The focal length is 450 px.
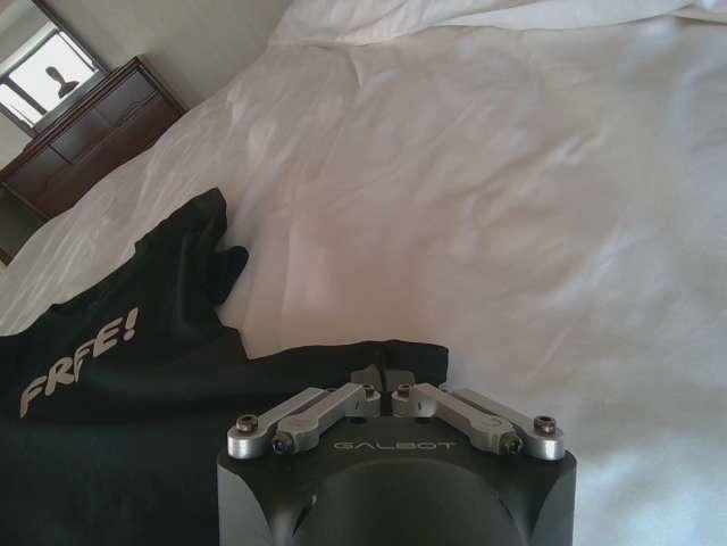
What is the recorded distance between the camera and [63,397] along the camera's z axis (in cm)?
47.5

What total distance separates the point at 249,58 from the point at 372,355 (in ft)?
11.455

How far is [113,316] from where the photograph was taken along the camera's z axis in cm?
54.4

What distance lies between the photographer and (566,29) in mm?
393

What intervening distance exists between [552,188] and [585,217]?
38mm

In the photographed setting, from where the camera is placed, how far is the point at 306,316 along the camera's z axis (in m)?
0.340

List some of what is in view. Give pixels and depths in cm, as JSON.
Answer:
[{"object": "T-shirt", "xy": [138, 398], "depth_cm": 36.6}]

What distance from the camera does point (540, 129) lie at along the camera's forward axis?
33.9cm

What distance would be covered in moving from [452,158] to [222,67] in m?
3.360

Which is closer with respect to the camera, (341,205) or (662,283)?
(662,283)

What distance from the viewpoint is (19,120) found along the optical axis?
9.562ft

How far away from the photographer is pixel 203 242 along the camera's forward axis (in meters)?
0.513

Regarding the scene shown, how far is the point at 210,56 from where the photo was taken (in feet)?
10.396

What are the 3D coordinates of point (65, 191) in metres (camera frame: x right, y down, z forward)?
(-1.862, -0.537, 2.812)

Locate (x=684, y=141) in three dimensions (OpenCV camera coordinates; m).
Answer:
(0.191, -0.078, 0.257)

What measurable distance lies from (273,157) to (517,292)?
1.508 ft

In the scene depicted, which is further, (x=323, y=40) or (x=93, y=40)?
(x=93, y=40)

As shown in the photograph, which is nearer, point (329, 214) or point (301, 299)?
point (301, 299)
